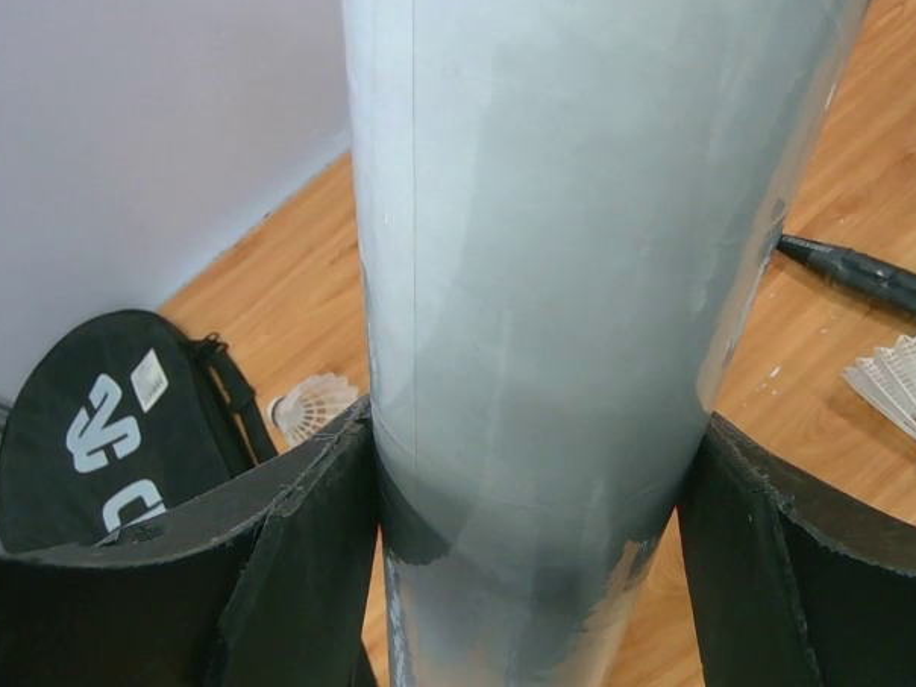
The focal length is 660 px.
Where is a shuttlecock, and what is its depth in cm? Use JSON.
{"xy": [325, 395], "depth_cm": 48.2}
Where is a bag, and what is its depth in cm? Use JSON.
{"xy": [132, 425], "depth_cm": 58.7}
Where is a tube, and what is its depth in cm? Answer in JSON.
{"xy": [592, 96], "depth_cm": 6.3}
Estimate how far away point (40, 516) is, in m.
0.565
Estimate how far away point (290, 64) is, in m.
0.635
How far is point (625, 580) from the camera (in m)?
0.124
